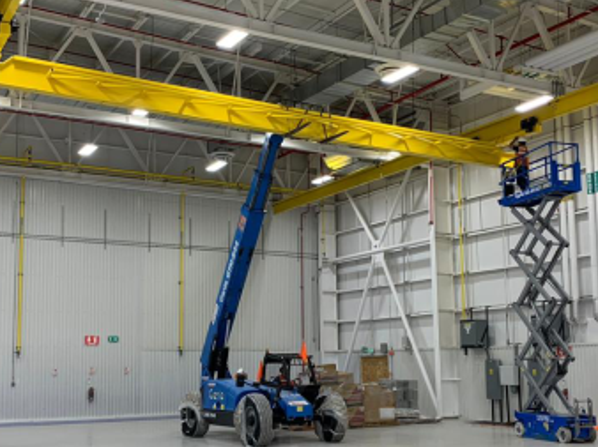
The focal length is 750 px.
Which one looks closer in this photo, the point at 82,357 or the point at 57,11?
the point at 57,11

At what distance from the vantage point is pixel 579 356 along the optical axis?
803 inches

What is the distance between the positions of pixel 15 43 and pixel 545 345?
16294mm

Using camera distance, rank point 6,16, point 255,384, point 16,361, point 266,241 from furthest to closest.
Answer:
1. point 266,241
2. point 16,361
3. point 255,384
4. point 6,16

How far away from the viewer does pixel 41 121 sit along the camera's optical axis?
25412 mm

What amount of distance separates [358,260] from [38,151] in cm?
1219

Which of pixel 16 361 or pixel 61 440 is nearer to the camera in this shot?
pixel 61 440

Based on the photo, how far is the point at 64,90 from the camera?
51.3 feet

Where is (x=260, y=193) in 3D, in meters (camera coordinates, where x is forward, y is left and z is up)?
(18.57, 0.94, 0.72)

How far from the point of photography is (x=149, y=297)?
26374 millimetres

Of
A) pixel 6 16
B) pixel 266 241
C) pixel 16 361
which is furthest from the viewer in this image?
pixel 266 241

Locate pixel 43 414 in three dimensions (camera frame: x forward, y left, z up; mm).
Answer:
(23695, 8211, -6136)

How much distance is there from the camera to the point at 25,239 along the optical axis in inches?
967

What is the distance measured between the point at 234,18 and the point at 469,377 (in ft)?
48.2

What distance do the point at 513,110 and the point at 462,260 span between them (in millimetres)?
5544

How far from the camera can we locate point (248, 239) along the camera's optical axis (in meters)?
18.6

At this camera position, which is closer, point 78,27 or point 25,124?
point 78,27

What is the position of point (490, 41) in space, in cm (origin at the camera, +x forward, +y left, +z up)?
(1779, -445, 420)

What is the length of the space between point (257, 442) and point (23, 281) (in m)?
11.6

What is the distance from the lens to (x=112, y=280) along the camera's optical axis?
2583 cm

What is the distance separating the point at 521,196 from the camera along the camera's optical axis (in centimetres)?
1883

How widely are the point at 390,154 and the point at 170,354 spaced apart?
10400mm

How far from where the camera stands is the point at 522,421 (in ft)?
61.0
